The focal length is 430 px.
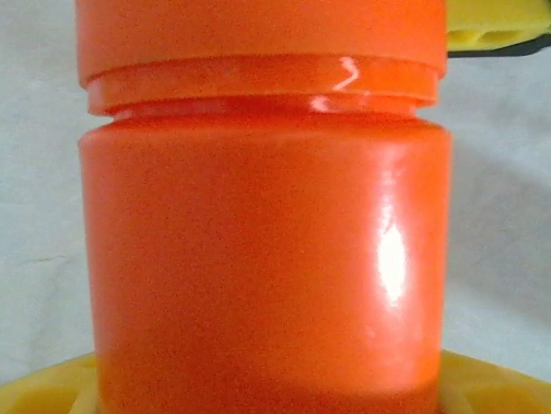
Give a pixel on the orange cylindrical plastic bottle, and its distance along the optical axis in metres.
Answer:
(262, 267), 0.052 metres

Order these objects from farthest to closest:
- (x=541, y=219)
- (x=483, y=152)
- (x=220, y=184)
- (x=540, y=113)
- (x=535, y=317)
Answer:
(x=540, y=113) → (x=483, y=152) → (x=541, y=219) → (x=535, y=317) → (x=220, y=184)

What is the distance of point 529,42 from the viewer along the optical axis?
0.122 meters

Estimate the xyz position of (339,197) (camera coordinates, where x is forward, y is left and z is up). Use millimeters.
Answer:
(52, -8, 1)

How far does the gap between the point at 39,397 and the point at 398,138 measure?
0.216 feet

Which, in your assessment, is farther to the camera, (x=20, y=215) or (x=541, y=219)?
(x=541, y=219)

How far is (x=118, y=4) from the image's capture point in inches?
2.11

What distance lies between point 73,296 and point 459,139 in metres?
0.310

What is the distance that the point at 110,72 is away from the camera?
0.188 ft

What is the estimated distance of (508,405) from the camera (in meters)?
0.066

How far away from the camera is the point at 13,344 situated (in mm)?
254

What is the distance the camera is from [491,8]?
0.362 ft

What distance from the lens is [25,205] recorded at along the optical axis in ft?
0.963

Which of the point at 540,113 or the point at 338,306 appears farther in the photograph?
the point at 540,113

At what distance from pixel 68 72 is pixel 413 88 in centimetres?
35.9

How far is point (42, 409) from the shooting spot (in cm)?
6.6

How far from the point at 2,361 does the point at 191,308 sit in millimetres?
259

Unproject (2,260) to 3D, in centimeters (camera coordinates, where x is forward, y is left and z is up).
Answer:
(27.5, 17.9, -3.5)
